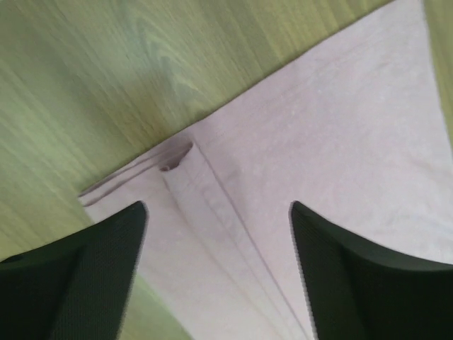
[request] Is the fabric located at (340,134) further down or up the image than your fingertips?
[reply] up
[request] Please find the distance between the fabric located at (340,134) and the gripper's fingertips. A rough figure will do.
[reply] 169 millimetres
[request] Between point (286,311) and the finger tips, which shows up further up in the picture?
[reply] the finger tips
